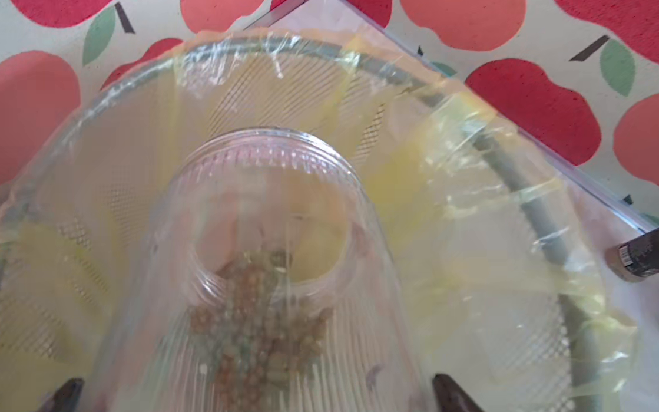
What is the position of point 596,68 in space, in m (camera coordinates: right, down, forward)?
(0.309, -0.157, 0.529)

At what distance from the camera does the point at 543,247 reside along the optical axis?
0.592ft

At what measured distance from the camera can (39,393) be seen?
0.134 meters

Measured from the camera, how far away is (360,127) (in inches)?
8.67

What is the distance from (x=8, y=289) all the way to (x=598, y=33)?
1.969ft

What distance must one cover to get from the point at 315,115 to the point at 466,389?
14.2 cm

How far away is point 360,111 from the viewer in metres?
0.215

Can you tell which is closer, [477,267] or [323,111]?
[477,267]

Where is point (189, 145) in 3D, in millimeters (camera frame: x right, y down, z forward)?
(-82, -33, 216)

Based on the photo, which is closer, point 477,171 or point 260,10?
point 477,171

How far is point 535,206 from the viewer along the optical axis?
18.5 cm

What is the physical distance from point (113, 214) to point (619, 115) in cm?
59.0

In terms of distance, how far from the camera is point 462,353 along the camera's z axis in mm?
195

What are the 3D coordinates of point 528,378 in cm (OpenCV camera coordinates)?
(7.3, 6.1, 17.4)

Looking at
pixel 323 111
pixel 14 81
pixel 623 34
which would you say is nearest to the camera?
pixel 323 111

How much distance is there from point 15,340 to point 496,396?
0.617ft

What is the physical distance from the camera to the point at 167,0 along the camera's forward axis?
0.425 metres

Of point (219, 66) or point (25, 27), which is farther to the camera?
point (25, 27)

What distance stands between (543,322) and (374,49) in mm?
134

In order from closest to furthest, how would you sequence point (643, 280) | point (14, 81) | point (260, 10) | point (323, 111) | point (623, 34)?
point (323, 111)
point (14, 81)
point (623, 34)
point (643, 280)
point (260, 10)

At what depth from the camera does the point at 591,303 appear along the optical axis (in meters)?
0.172

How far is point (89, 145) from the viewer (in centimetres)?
16.4

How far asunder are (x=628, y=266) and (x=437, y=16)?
374 mm
